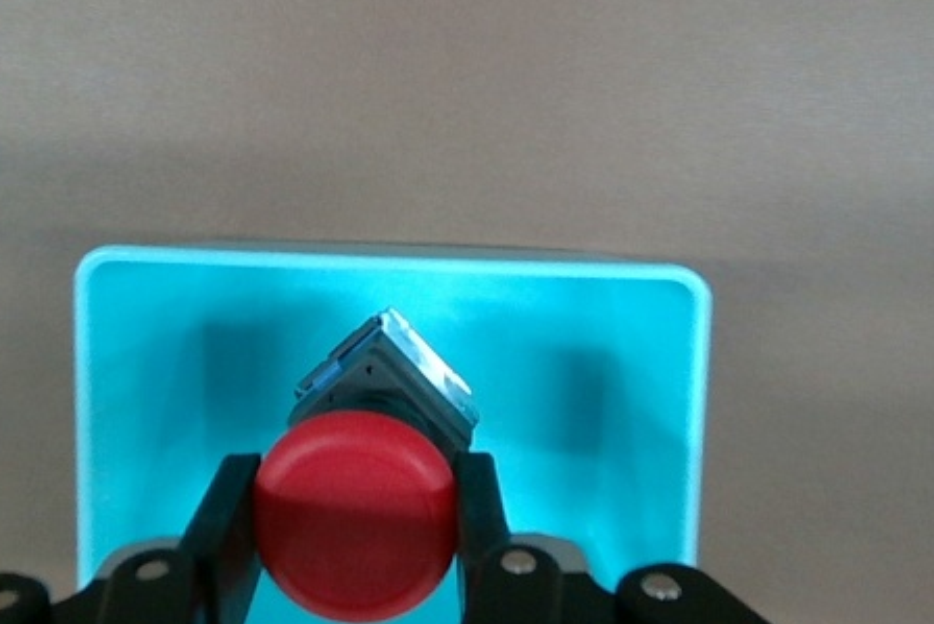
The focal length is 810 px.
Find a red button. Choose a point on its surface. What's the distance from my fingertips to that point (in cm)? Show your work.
Where the fingertips would meet: pixel (358, 500), depth: about 16.4 cm
Red button: pixel (353, 489), depth: about 14.2 cm
Ahead = object depth - fingertip depth = 14.2 - 16.4 = -2.2 cm
Right of the fingertips: about 0.1 cm
Down from the fingertips: about -1.0 cm
Straight-line distance = sqrt(ahead^2 + right^2 + down^2) = sqrt((-2.2)^2 + 0.1^2 + (-1.0)^2) = 2.4 cm
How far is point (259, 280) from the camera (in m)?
0.250
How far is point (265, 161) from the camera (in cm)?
24.8
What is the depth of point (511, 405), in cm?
25.1
